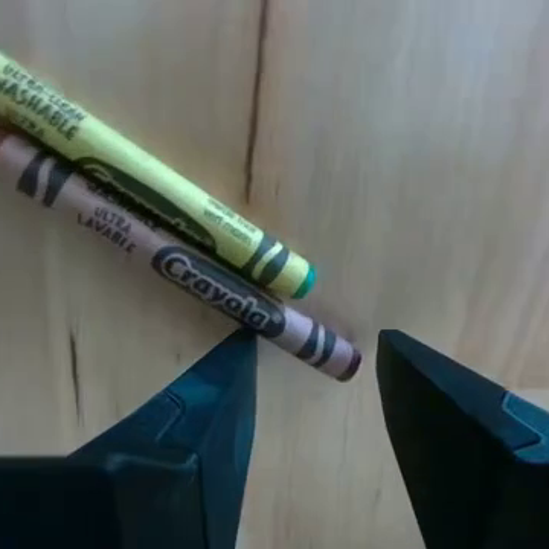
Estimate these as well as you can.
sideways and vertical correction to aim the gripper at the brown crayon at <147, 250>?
Correction is 3.6cm to the left and 2.7cm up.
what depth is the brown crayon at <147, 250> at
Looks like 9.2cm.
